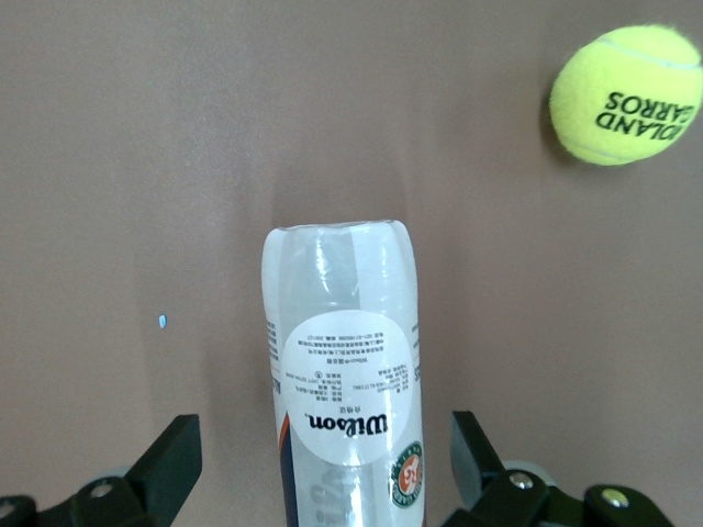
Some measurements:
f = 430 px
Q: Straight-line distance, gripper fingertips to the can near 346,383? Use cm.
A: 1.9 cm
